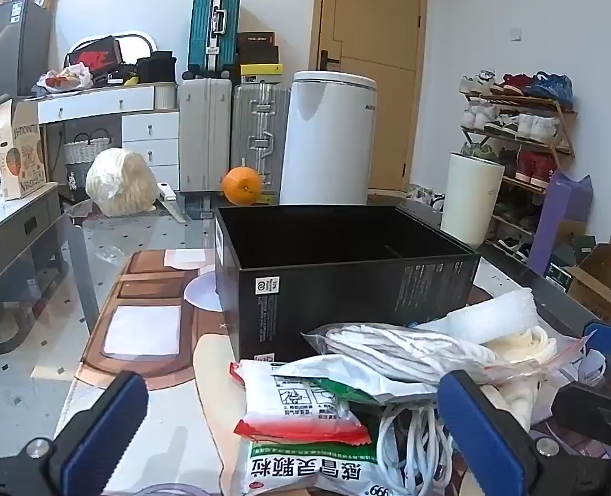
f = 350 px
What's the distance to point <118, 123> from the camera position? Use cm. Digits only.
181
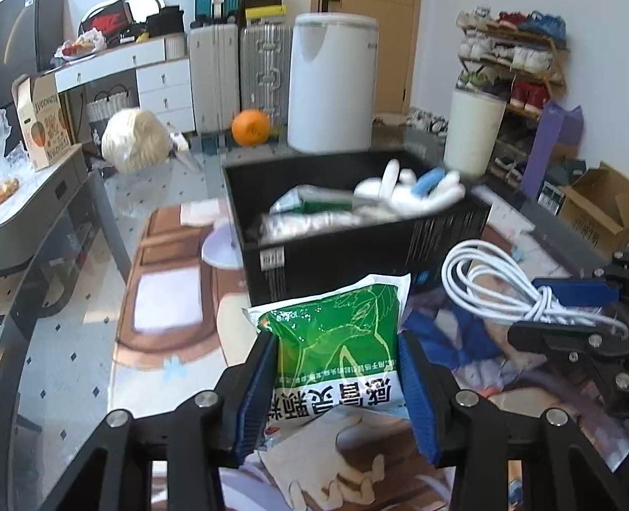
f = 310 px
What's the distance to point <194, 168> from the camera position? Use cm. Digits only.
43
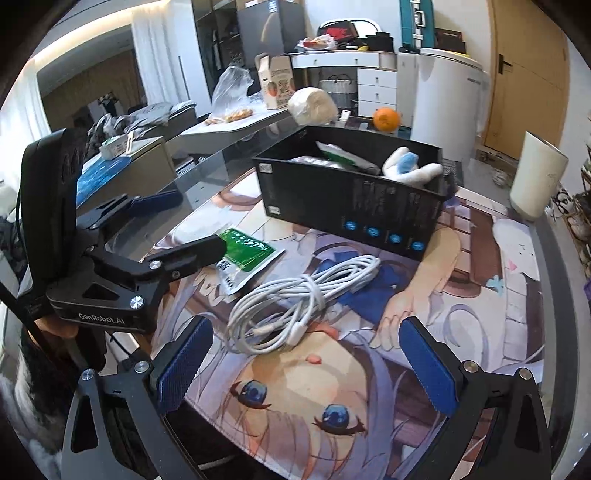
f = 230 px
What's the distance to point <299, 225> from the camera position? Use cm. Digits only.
24
